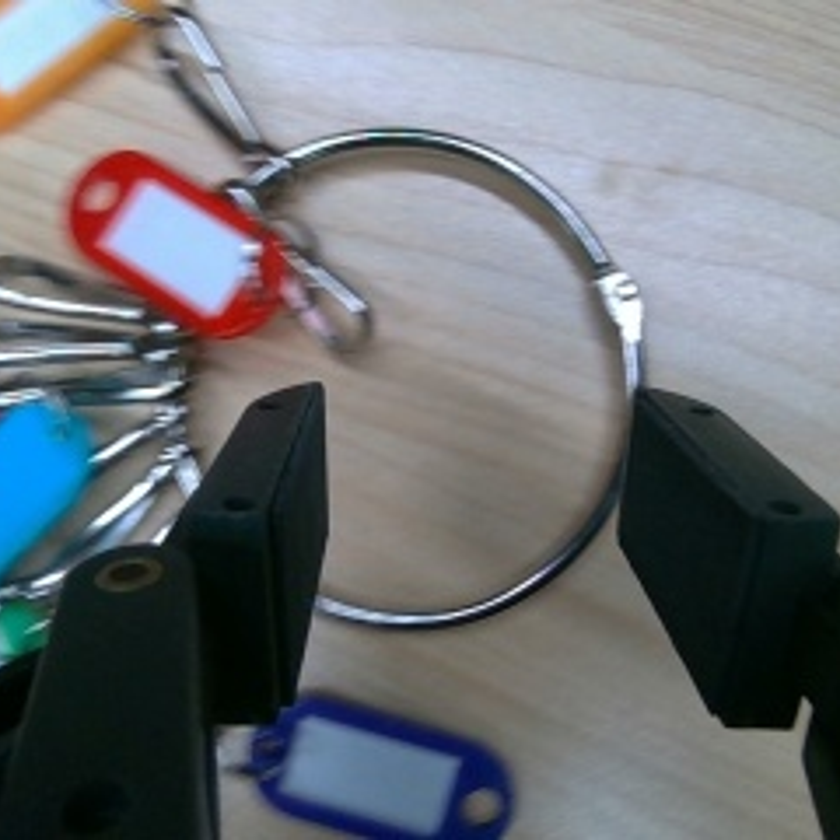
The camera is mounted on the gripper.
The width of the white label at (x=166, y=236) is 1.4 centimeters.
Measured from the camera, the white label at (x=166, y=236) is 13.2 centimeters away.
